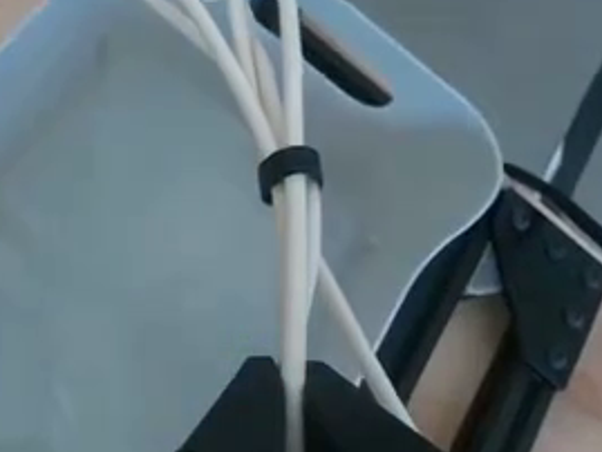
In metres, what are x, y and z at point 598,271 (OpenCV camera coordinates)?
(0.120, 0.019, 0.312)

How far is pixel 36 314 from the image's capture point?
0.678 feet

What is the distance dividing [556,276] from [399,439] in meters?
0.242

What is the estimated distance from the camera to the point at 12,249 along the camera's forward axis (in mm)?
206

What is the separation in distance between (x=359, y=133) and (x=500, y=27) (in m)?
1.305

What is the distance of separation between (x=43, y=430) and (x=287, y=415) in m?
0.144

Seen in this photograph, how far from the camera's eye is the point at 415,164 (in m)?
0.261

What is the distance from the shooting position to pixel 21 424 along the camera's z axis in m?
0.203

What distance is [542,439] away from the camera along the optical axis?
0.308 m

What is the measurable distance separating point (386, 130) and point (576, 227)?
0.359 ft

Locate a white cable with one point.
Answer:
(285, 240)

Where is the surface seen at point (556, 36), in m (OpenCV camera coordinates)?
(0.505, -0.377, 1.546)

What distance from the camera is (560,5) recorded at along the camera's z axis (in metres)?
1.575

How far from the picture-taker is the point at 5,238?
206 millimetres

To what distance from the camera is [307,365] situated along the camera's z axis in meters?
0.102
